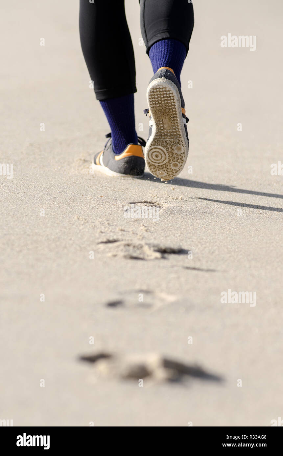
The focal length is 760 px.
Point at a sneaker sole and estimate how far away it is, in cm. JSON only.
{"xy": [165, 131], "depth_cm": 180.9}
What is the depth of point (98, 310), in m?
1.36
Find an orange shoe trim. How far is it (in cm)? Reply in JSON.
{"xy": [130, 152], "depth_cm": 211.0}
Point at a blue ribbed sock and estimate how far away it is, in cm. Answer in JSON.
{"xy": [120, 121], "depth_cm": 209.6}
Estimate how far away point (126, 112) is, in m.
2.09
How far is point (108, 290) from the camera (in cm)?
141.8
